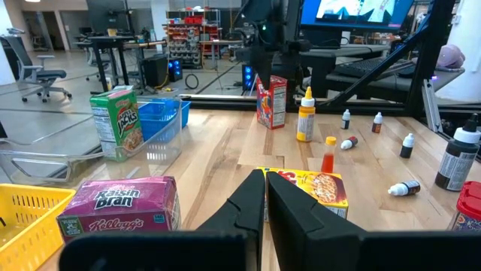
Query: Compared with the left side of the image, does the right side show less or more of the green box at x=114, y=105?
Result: less
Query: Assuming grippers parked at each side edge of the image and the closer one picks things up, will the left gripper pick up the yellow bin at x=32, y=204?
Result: yes
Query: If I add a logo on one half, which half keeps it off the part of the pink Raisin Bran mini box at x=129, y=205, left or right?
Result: right
